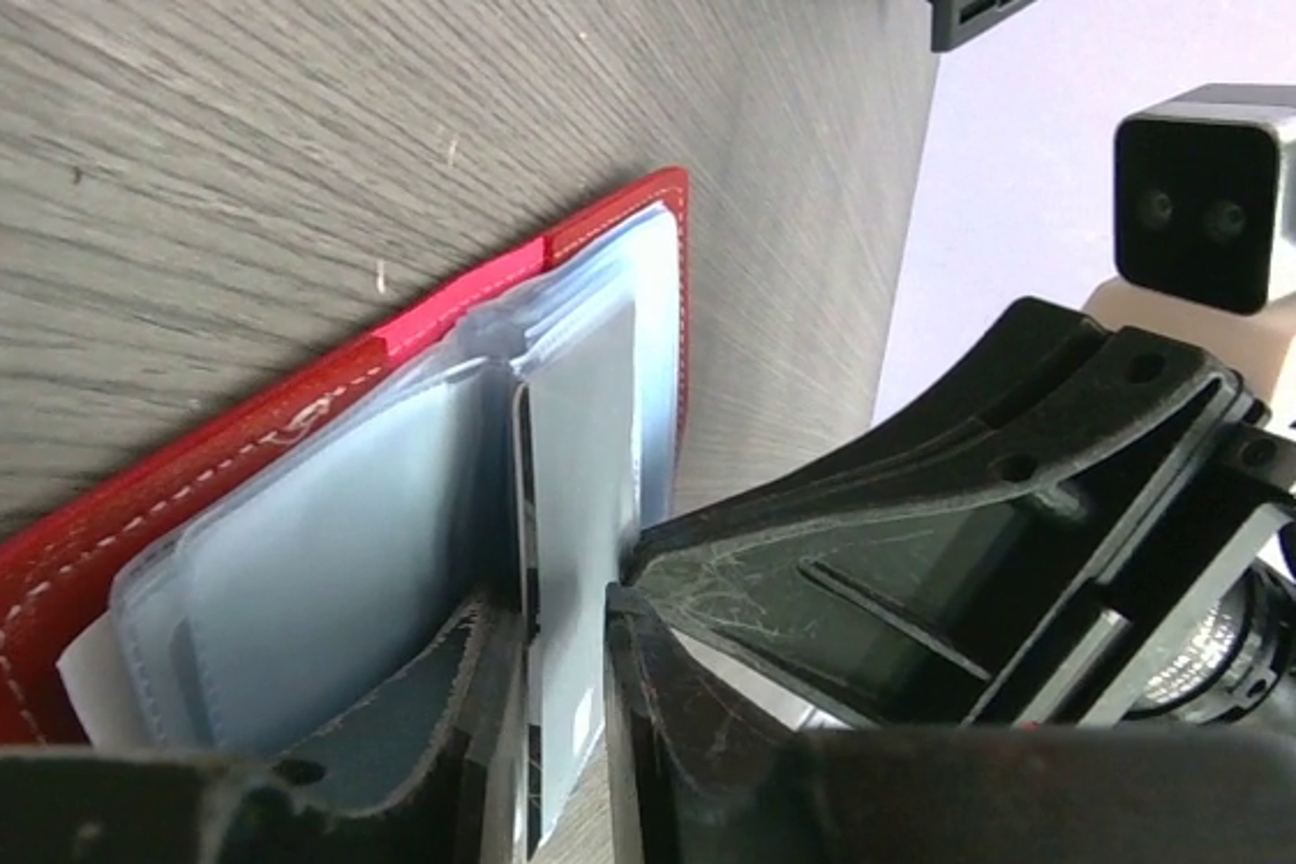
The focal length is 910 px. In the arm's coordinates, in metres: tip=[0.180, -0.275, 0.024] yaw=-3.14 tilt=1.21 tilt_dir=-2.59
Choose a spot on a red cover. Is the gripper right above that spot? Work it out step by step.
Red cover: pixel (1, 622)
Spot straight below the gripper: (559, 610)
Gap right in the picture ≈ -0.080 m
Gap up in the picture ≈ 0.035 m
Picture right, in the arm's axes = (cos(yaw), sin(yaw)) = (cos(-3.14), sin(-3.14)) = (-1.000, -0.002)
Picture up, in the arm's axes = (-sin(yaw), cos(yaw)) = (0.002, -1.000)
Move = gap right × picture right + gap up × picture up = -0.080 × (-1.000, -0.002) + 0.035 × (0.002, -1.000) = (0.080, -0.035) m
New position = tip + move = (0.180, -0.275) + (0.080, -0.035) = (0.260, -0.310) m
Length of the move = √(0.080² + (-0.035)²) = 0.087 m
Lined up (within 0.02 m)? 0.087 ≥ 0.02, so no
